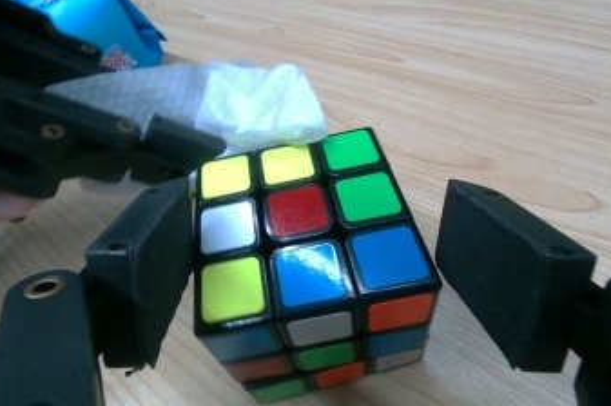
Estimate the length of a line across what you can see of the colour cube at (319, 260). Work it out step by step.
Actual span ≈ 4.7 cm
Edge pixels: (196, 293), (418, 234)
Span in pixels = √((418 − 196)² + (293 − 234)²) = 230 px
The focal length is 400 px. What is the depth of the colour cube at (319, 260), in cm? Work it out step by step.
Distance = focal length × actual span ÷ span in pixels = 400 × 4.7 ÷ 230 = 8.2 cm
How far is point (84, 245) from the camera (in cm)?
18.4
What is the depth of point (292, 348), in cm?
8.4
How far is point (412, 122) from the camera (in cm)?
20.0
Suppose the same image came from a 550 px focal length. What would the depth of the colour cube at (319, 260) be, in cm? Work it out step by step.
Distance = focal length × actual span ÷ span in pixels = 550 × 4.7 ÷ 230 = 11.2 cm
